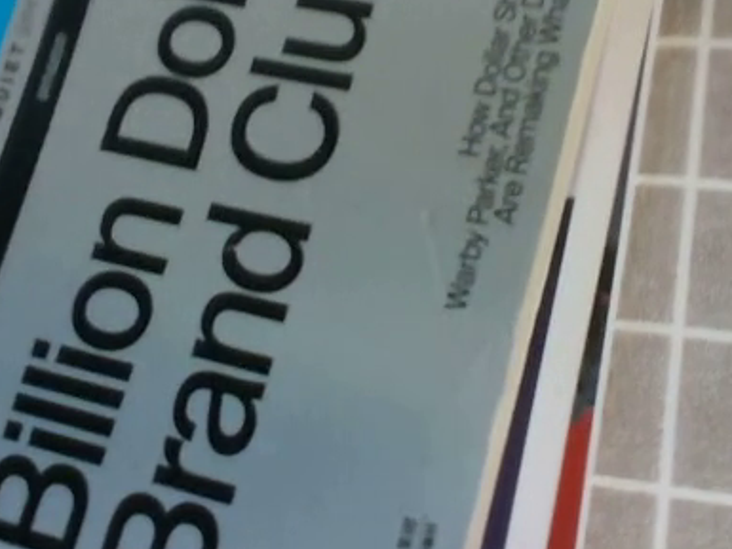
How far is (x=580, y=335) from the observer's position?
10.06 inches

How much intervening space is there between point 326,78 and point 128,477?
9.0cm

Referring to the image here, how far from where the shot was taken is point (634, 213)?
1.003 feet

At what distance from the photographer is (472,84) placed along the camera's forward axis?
230 millimetres

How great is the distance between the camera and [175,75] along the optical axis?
0.246 meters

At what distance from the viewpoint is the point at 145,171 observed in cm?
24.2

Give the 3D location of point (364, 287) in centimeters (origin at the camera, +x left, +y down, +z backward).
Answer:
(0.0, 0.3, -22.6)

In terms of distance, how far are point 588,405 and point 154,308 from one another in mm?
97

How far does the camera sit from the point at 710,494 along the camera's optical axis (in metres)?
0.285

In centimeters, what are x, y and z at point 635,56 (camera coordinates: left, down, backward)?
(-6.4, -5.2, -27.1)

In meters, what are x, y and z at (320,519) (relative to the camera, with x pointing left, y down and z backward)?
(0.009, 0.046, -0.217)

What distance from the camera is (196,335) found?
0.759ft

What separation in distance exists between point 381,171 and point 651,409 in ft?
0.355

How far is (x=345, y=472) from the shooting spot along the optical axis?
8.57 inches

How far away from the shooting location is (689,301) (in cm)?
29.7

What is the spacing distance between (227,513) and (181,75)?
3.64 inches

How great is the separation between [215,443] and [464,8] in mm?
101
